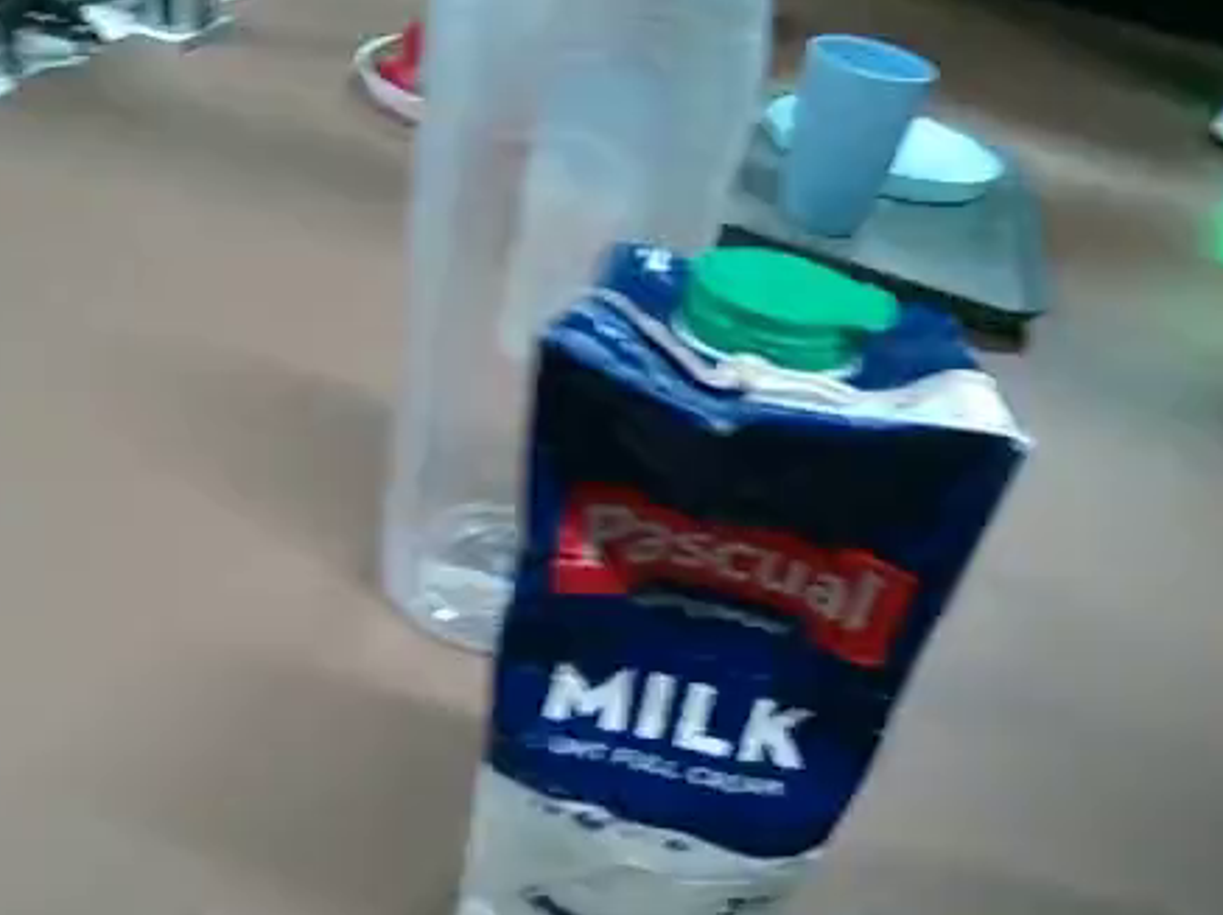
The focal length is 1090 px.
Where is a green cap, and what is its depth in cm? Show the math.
Location: (771, 306)
Edges: (683, 284), (876, 332)
Apparent size = sqrt((876 - 683)^2 + (332 - 284)^2) = 199 px
True size: about 3.3 cm
Depth = focal length * true size / apparent size = 1090 * 3.3 / 199 = 18.1 cm
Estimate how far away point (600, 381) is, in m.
0.151
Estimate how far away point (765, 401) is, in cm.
15.2
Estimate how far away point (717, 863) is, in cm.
20.4
